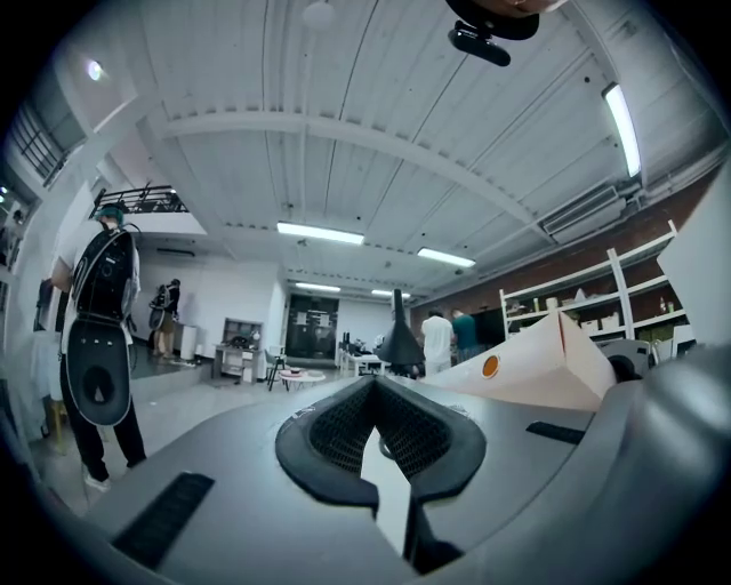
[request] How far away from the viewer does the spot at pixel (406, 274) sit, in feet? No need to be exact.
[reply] 15
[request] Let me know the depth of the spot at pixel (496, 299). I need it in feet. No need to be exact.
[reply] 11
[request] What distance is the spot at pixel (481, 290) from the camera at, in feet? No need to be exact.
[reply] 13
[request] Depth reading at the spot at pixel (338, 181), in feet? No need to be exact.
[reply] 6
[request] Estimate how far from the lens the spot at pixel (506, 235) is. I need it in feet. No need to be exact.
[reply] 9
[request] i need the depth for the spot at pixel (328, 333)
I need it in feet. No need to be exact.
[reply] 16
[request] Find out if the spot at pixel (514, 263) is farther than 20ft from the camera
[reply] No.
